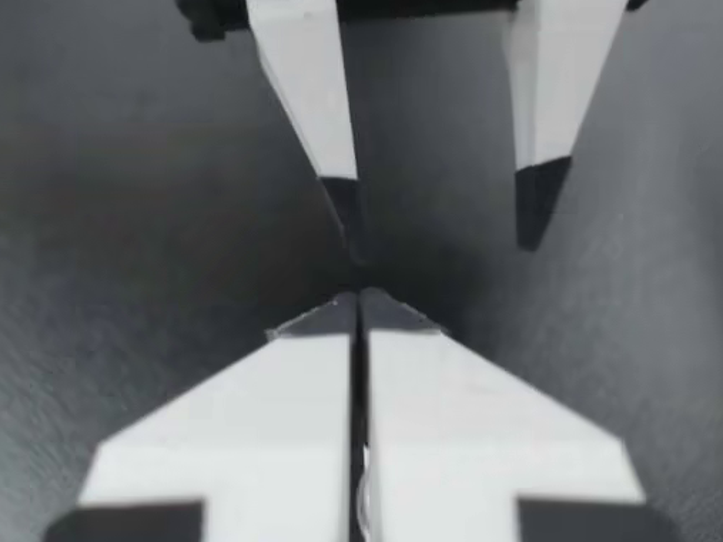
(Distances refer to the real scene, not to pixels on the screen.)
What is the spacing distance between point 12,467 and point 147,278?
8.1cm

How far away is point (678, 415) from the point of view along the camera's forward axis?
29.5cm

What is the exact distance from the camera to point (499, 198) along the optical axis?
350 millimetres

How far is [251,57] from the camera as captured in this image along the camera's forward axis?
400 millimetres

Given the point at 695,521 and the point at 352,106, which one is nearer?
the point at 695,521

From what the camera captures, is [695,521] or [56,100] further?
[56,100]

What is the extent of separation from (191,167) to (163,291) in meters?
0.06

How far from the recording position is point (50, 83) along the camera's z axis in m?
0.39

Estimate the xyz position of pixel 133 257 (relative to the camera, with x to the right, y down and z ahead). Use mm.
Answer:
(-85, -5, 337)

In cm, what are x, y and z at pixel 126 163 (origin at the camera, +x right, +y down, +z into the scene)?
(-9.5, -4.3, 36.5)

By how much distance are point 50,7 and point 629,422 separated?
0.31 meters

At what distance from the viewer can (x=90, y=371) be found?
1.010 ft

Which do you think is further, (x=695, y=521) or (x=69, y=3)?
(x=69, y=3)

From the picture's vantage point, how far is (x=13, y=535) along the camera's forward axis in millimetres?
275

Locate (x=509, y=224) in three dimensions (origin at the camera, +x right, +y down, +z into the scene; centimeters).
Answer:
(5.6, -1.7, 34.3)

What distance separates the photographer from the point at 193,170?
1.190 ft

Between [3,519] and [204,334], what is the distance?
0.09m

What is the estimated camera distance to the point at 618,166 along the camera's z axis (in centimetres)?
35.8

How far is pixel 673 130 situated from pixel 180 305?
207 mm

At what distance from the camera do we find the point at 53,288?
1.080 ft

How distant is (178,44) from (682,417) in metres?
0.26
